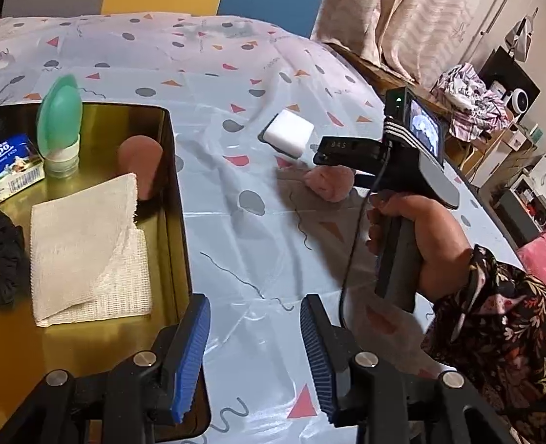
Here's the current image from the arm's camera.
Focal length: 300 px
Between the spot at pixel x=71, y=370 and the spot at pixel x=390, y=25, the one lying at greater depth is the spot at pixel x=390, y=25.
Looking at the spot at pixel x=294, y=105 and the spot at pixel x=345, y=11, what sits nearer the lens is the spot at pixel x=294, y=105.
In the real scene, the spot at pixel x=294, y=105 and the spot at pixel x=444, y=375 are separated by 19.9 inches, point to point.
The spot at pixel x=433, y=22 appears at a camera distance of 42.0 inches.
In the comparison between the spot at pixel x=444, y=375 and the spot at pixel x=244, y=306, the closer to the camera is the spot at pixel x=444, y=375.
